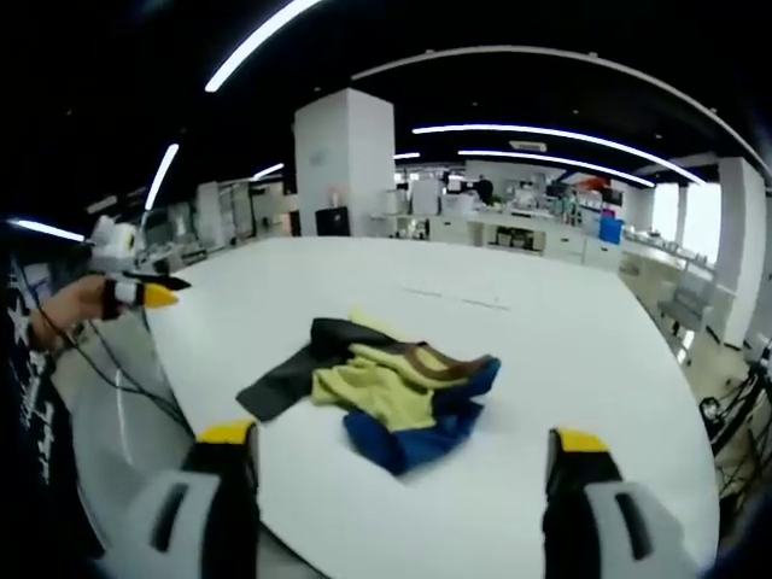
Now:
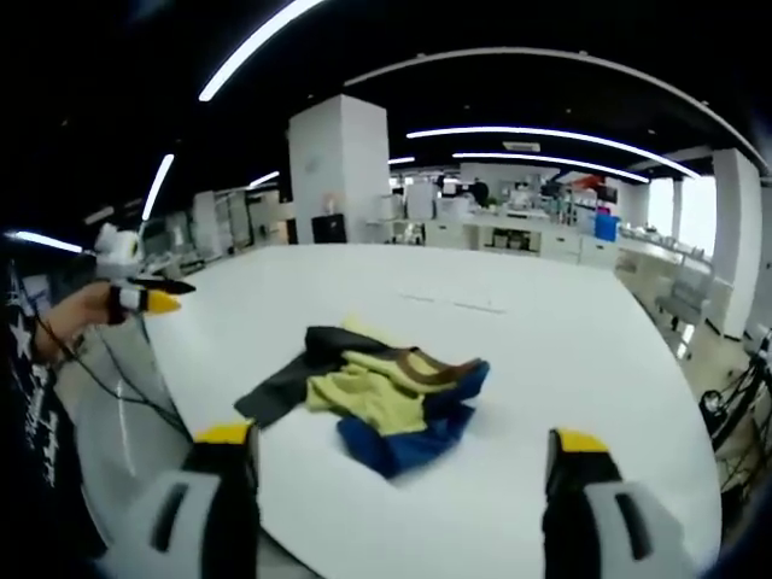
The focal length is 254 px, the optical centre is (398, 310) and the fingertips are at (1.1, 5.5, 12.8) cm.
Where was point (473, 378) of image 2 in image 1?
[484, 375]
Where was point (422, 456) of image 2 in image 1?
[431, 453]
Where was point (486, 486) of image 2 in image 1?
[495, 484]
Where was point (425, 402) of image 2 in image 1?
[434, 398]
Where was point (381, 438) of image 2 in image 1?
[390, 434]
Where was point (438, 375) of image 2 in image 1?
[448, 371]
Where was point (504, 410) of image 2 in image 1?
[511, 408]
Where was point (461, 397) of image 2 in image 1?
[471, 394]
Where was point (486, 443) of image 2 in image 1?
[495, 440]
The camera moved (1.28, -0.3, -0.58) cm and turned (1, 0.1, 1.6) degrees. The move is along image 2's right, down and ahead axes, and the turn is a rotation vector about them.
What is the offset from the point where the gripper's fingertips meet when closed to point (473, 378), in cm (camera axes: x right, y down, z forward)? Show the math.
Match in image 1: (484, 375)
Lens distortion: small
With the camera's turn undone = (484, 375) rotated by (-1, -0.1, -1.6) degrees = (486, 377)
Shift in x = 486 − 473 = 13 px
Pixels from centre = 486 − 398 = 88 px
Depth = (focal length × move right − pixels from centre × move ahead) / shift = (254 × 1.28 − 88 × (-0.58)) / 13 = (325.12 − (-51.04)) / 13 = 376.16 / 13 = 28.9 cm
Right of the camera ≈ 9.1 cm
Down from the camera ≈ 8.2 cm
From the fingertips = (right, down, depth) − fingertips = (9.1, 8.2, 28.9) − (1.1, 5.5, 12.8) = (8.0, 2.7, 16.1) cm
Would closing now pinch that exact spot? no
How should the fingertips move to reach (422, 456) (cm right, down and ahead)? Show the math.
Match in image 1: (431, 453)
Lens distortion: too large to triangulate
Depth by eye ≈ 23.5 cm
Right of the camera ≈ 2.6 cm
Down from the camera ≈ 15.4 cm
From the fingertips = (right, down, depth) − fingertips = (2.6, 15.4, 23.5) − (1.1, 5.5, 12.8) = (1.5, 9.9, 10.7) cm
Would closing now pinch that exact spot? no
